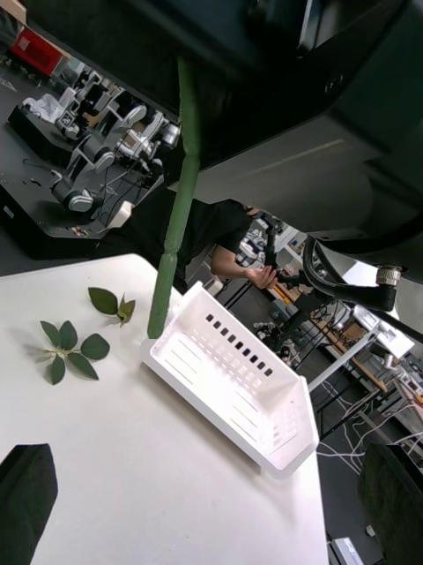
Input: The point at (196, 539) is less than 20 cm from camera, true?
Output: No
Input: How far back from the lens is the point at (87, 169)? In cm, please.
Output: 214
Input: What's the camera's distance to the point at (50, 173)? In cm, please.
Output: 311
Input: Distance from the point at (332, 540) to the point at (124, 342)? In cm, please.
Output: 193
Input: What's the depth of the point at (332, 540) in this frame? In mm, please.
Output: 1842
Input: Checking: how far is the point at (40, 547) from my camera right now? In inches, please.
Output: 12
